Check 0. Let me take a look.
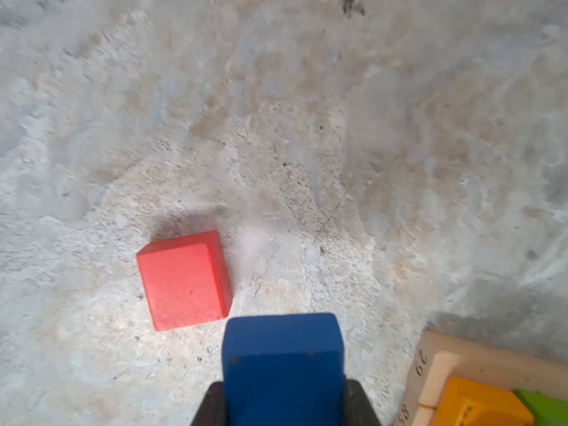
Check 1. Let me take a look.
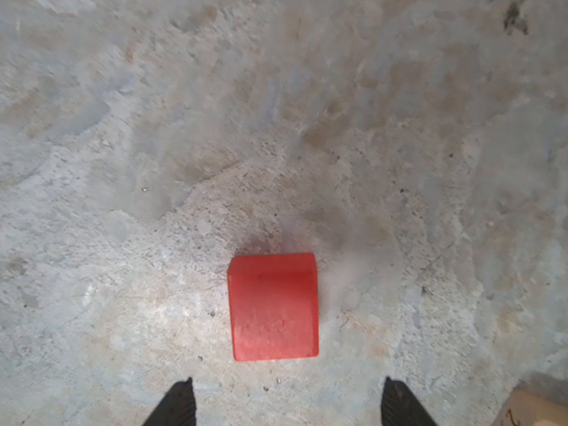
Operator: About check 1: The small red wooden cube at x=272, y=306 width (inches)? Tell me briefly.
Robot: Around 1.2 inches across.
